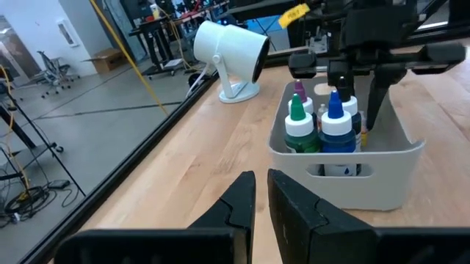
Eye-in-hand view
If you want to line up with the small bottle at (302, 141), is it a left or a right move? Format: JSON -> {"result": "right"}
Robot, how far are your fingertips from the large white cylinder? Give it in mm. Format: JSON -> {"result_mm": 449}
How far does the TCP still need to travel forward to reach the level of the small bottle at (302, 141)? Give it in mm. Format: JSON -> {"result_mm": 129}
